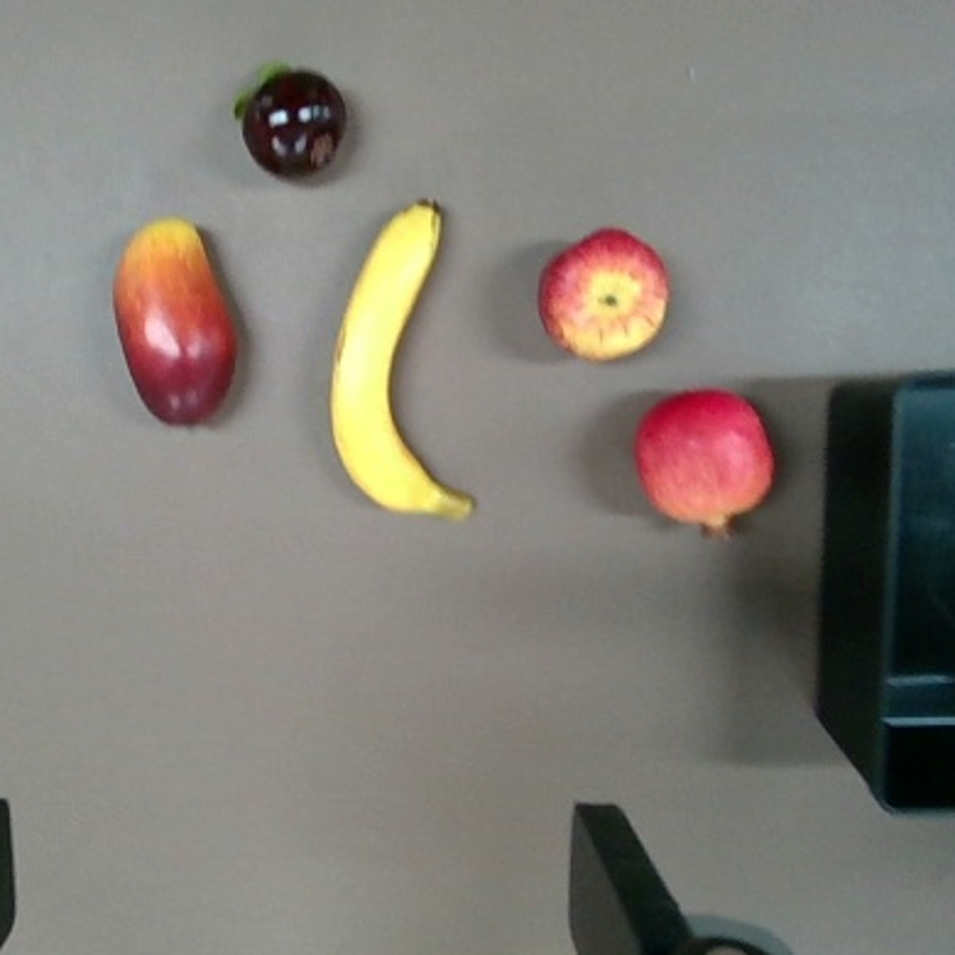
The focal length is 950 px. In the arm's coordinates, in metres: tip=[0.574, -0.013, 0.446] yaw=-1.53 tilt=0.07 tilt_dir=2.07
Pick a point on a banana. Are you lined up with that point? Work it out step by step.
Banana: pixel (383, 466)
Going straight down, the gripper lands at: (382, 507)
Gap right in the picture: about 0.002 m
Gap up in the picture: about 0.029 m
Picture right, in the arm's axes = (cos(yaw), sin(yaw)) = (cos(-1.53), sin(-1.53)) = (0.041, -0.999)
Picture up, in the arm's axes = (-sin(yaw), cos(yaw)) = (0.999, 0.041)
Move = gap right * picture right + gap up * picture up = 0.002 * (0.041, -0.999) + 0.029 * (0.999, 0.041) = (0.029, -0.001) m
New position = tip + move = (0.574, -0.013) + (0.029, -0.001) = (0.603, -0.014) m
Length of the move = sqrt(0.029^2 + (-0.001)^2) = 0.029 m
Lined up (within 0.02 m)? 0.029 >= 0.02, so no
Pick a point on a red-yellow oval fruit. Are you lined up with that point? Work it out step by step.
Red-yellow oval fruit: pixel (172, 307)
Going straight down, the gripper lands at: (382, 507)
Gap right in the picture: about -0.117 m
Gap up in the picture: about 0.125 m
Picture right, in the arm's axes = (cos(yaw), sin(yaw)) = (cos(-1.53), sin(-1.53)) = (0.041, -0.999)
Picture up, in the arm's axes = (-sin(yaw), cos(yaw)) = (0.999, 0.041)
Move = gap right * picture right + gap up * picture up = -0.117 * (0.041, -0.999) + 0.125 * (0.999, 0.041) = (0.120, 0.122) m
New position = tip + move = (0.574, -0.013) + (0.120, 0.122) = (0.694, 0.109) m
Length of the move = sqrt(0.120^2 + 0.122^2) = 0.171 m
Lined up (within 0.02 m)? 0.171 >= 0.02, so no
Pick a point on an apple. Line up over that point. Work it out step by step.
Apple: pixel (606, 282)
Going straight down, the gripper lands at: (382, 507)
Gap right in the picture: about 0.126 m
Gap up in the picture: about 0.131 m
Picture right, in the arm's axes = (cos(yaw), sin(yaw)) = (cos(-1.53), sin(-1.53)) = (0.041, -0.999)
Picture up, in the arm's axes = (-sin(yaw), cos(yaw)) = (0.999, 0.041)
Move = gap right * picture right + gap up * picture up = 0.126 * (0.041, -0.999) + 0.131 * (0.999, 0.041) = (0.136, -0.121) m
New position = tip + move = (0.574, -0.013) + (0.136, -0.121) = (0.710, -0.134) m
Length of the move = sqrt(0.136^2 + (-0.121)^2) = 0.182 m
Lined up before the move (within 0.02 m)? 0.182 >= 0.02, so no
